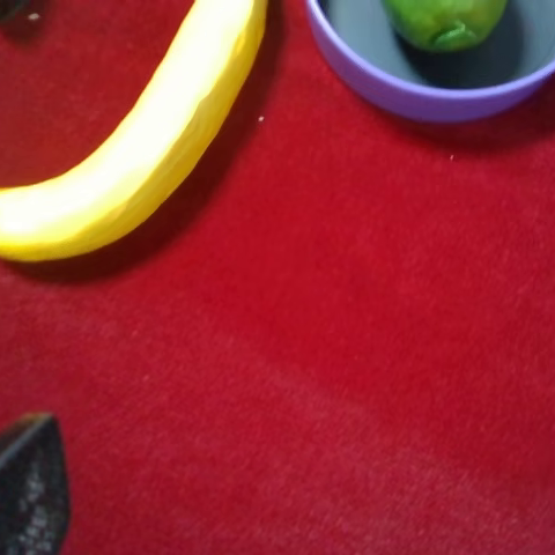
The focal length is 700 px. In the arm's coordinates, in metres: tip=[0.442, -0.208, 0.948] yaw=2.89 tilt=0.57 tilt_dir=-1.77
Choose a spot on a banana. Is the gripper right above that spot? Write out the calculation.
Banana: pixel (63, 216)
Spot straight below the gripper: (316, 419)
Error right in the picture ≈ -0.110 m
Error up in the picture ≈ 0.088 m
Picture right, in the arm's axes = (cos(yaw), sin(yaw)) = (cos(2.89), sin(2.89)) = (-0.969, 0.249)
Picture up, in the arm's axes = (-sin(yaw), cos(yaw)) = (-0.249, -0.969)
Move = error right × picture right + error up × picture up = -0.110 × (-0.969, 0.249) + 0.088 × (-0.249, -0.969) = (0.085, -0.113) m
Goal = tip + move = (0.442, -0.208) + (0.085, -0.113) = (0.527, -0.321) m
Length of the move = √(0.085² + (-0.113)²) = 0.141 m
Lined up (within 0.02 m)? 0.141 ≥ 0.02, so no
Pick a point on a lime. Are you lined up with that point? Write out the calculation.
Lime: pixel (435, 26)
Spot straight below the gripper: (316, 419)
Error right in the picture ≈ 0.054 m
Error up in the picture ≈ 0.175 m
Picture right, in the arm's axes = (cos(yaw), sin(yaw)) = (cos(2.89), sin(2.89)) = (-0.969, 0.249)
Picture up, in the arm's axes = (-sin(yaw), cos(yaw)) = (-0.249, -0.969)
Move = error right × picture right + error up × picture up = 0.054 × (-0.969, 0.249) + 0.175 × (-0.249, -0.969) = (-0.096, -0.156) m
Goal = tip + move = (0.442, -0.208) + (-0.096, -0.156) = (0.346, -0.364) m
Length of the move = √((-0.096)² + (-0.156)²) = 0.183 m
Lined up (within 0.02 m)? 0.183 ≥ 0.02, so no
